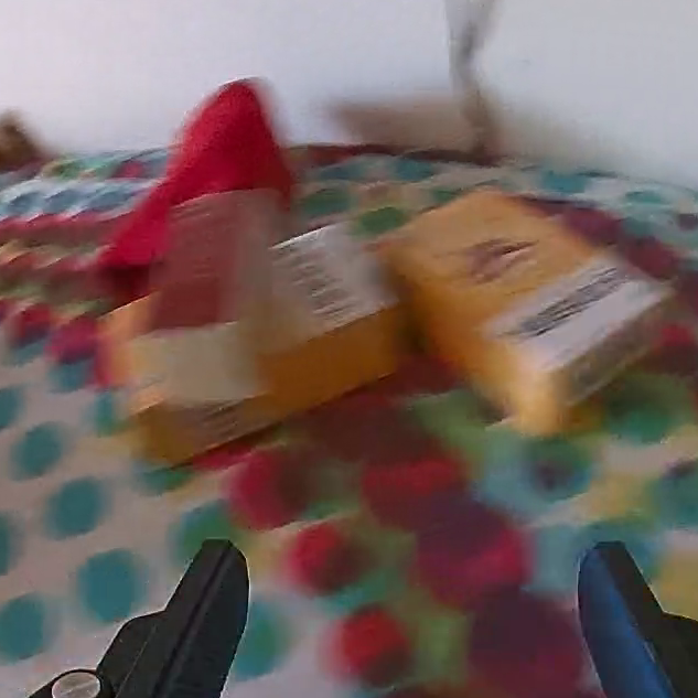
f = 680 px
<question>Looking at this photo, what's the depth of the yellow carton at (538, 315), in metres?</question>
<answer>The estimated depth of the yellow carton at (538, 315) from the camera is 0.194 m.</answer>
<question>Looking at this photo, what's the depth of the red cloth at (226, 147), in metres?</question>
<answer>The estimated depth of the red cloth at (226, 147) from the camera is 0.245 m.</answer>
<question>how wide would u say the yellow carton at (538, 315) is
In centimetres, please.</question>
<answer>For the yellow carton at (538, 315), the width is 5.9 cm.</answer>
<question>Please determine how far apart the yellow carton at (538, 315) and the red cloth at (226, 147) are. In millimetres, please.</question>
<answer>In the real scene, the yellow carton at (538, 315) and the red cloth at (226, 147) are separated by 140 mm, point to point.</answer>
